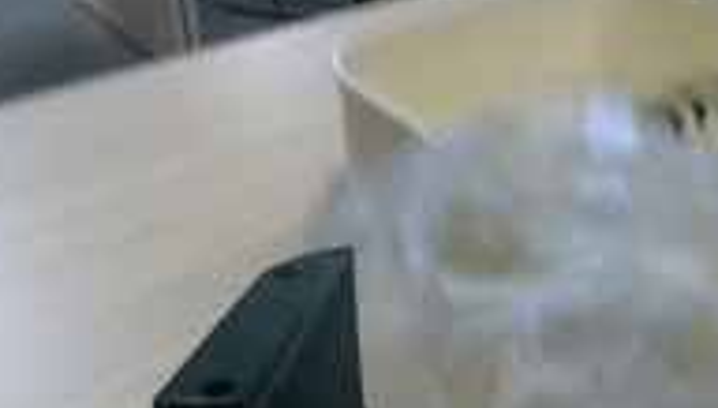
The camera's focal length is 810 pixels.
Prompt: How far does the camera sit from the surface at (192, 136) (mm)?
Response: 479 mm

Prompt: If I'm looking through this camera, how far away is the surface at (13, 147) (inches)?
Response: 18.6 in

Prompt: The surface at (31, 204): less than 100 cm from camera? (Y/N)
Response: Y

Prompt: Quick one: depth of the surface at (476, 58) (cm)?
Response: 28.7 cm

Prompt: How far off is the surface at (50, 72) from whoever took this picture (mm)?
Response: 1956 mm

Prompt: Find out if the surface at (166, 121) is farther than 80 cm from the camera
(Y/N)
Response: N

